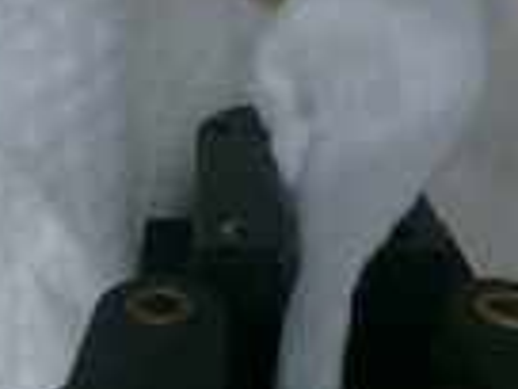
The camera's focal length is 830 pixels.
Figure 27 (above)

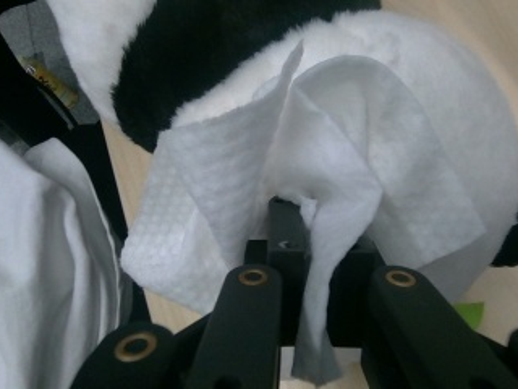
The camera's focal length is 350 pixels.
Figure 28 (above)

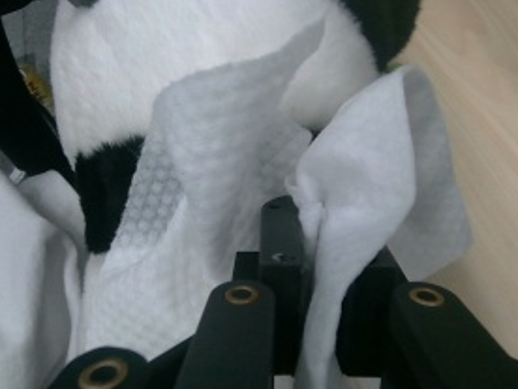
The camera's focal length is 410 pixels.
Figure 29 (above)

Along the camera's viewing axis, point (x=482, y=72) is 25.0 centimetres out.
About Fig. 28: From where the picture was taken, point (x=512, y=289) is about 16.1 centimetres away.
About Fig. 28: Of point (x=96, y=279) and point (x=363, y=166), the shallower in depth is point (x=363, y=166).
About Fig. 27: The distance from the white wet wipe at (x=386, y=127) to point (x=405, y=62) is 0.7 centimetres.
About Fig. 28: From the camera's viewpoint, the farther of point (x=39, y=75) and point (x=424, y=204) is point (x=39, y=75).
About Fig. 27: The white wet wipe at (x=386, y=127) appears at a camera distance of 9.0 centimetres.
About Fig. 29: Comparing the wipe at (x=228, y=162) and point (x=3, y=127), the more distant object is point (x=3, y=127).
